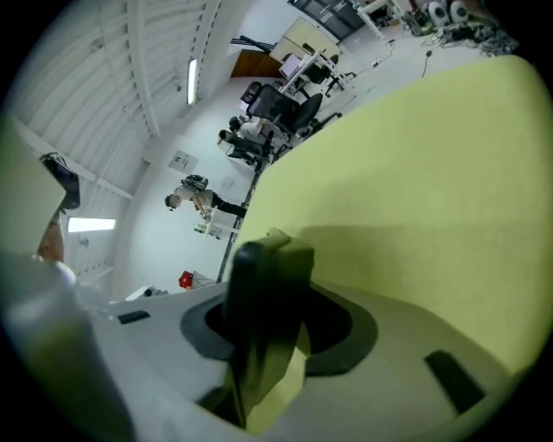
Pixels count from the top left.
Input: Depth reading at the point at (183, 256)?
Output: about 2.72 meters
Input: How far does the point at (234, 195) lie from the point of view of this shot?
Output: about 3.26 meters
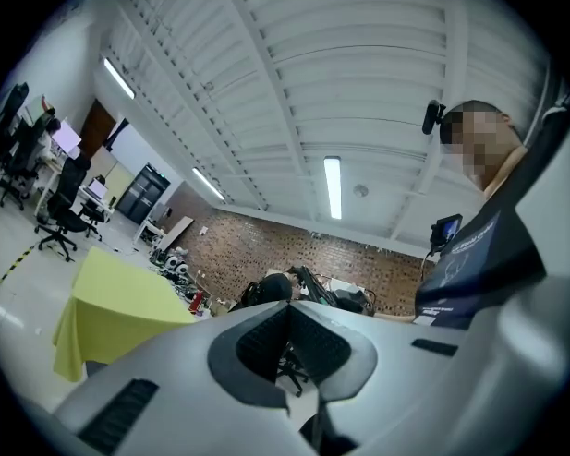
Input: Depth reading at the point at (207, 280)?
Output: about 3.38 meters
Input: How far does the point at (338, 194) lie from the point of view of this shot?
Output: about 1.85 meters
